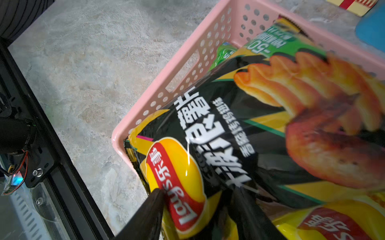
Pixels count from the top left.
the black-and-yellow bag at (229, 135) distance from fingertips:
4.7 cm
